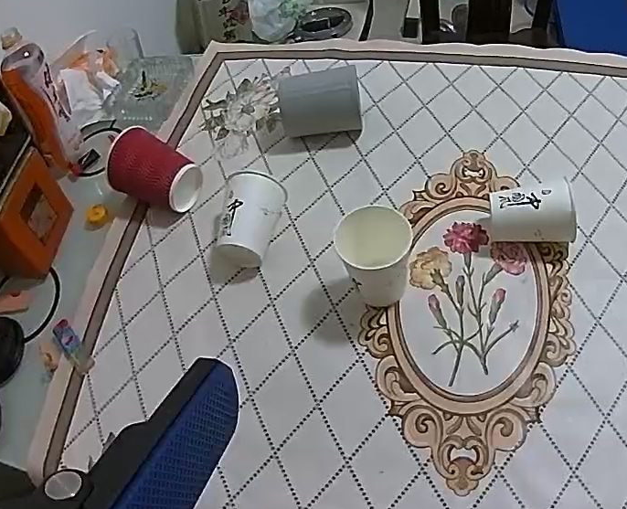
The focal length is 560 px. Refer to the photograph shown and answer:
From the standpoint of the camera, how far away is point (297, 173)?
27.29 inches

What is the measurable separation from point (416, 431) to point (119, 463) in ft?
1.408

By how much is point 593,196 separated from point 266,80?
49.6 cm

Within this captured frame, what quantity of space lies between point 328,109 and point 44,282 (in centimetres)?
42.7

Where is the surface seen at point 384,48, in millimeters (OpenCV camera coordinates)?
(100, -314, 821)

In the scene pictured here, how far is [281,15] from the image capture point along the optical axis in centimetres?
135.5

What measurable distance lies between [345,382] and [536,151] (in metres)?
0.373

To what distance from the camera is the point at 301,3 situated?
1.384 m

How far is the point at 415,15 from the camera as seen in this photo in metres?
2.061

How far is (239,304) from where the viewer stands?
1.963ft

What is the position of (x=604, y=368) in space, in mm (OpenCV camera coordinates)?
(271, 115, 479)

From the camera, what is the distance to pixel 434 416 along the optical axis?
1.609 ft

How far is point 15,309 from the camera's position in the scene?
650mm

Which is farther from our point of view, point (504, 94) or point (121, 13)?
point (121, 13)

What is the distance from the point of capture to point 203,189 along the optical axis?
70.7 cm

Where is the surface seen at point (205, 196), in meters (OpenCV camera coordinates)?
(-0.137, -0.069, 0.697)

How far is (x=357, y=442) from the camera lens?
0.491 metres

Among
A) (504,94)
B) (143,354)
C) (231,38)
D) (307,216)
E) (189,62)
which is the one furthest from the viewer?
(231,38)

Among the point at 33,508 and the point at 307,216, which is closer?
the point at 33,508

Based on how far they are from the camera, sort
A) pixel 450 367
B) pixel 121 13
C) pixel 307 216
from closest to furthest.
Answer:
pixel 450 367
pixel 307 216
pixel 121 13

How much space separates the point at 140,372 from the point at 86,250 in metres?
0.202

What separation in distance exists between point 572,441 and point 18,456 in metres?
0.570
